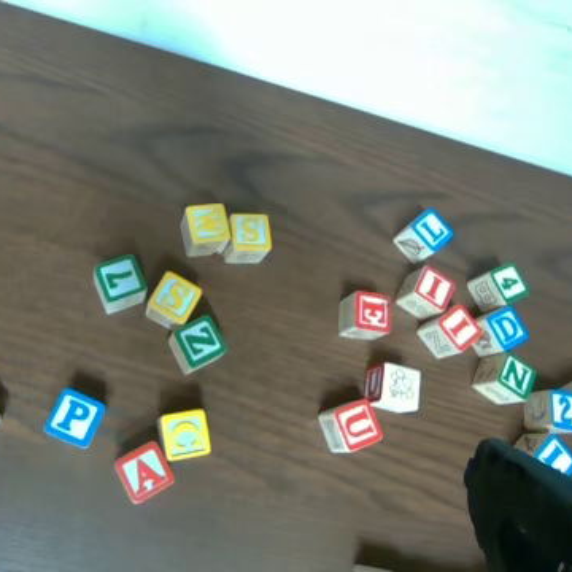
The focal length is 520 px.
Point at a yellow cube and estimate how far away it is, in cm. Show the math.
Position in the image: (181, 426)
Endpoints: (162, 439), (207, 431)
Apparent size = sqrt((207 - 162)^2 + (439 - 431)^2) = 46 px
Physical size: about 3.0 cm
Depth = focal length * physical size / apparent size = 520 * 3.0 / 46 = 33.9 cm
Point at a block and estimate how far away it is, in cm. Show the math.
Position in the image: (75, 418)
Endpoints: (64, 440), (85, 396)
Apparent size = sqrt((85 - 64)^2 + (440 - 396)^2) = 49 px
Physical size: about 3.0 cm
Depth = focal length * physical size / apparent size = 520 * 3.0 / 49 = 31.8 cm
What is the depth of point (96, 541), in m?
0.339
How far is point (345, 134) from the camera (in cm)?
48.2
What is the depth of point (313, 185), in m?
0.458
